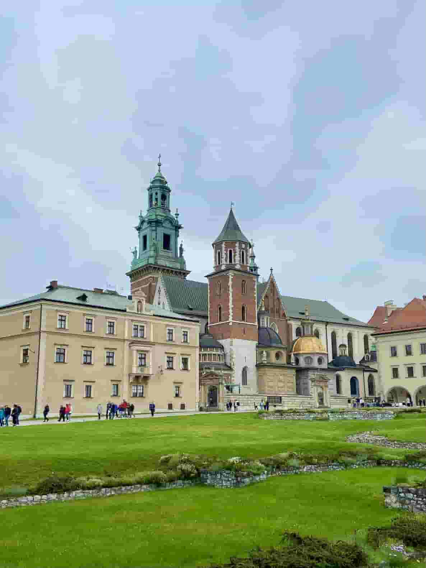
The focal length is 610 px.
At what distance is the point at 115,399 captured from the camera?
2409 inches

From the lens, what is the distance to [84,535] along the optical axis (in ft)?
48.7

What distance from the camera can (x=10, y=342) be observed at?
6012cm

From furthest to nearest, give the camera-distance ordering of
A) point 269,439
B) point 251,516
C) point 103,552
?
point 269,439 → point 251,516 → point 103,552

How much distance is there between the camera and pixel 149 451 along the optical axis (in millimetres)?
25734

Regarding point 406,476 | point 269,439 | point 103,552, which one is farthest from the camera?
point 269,439

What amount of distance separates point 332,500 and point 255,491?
2737mm

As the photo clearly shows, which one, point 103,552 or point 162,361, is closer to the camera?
point 103,552

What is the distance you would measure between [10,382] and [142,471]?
40071 millimetres

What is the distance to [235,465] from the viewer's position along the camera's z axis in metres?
22.5

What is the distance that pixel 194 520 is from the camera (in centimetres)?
1647

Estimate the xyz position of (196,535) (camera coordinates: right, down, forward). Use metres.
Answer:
(-0.41, 6.15, 14.92)

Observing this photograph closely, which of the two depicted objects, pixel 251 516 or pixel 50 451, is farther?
pixel 50 451

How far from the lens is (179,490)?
21.2 meters

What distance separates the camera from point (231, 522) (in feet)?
53.8

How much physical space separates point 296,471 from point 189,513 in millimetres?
7948

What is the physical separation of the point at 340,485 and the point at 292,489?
1.82 meters

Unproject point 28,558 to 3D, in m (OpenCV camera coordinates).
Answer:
(-4.00, 5.93, 13.18)

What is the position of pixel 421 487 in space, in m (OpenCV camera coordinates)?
(6.13, 5.99, 17.94)

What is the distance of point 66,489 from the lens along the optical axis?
19672 mm

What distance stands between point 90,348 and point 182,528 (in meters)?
46.1

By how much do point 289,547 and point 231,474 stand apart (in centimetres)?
912

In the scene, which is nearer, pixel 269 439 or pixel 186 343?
pixel 269 439
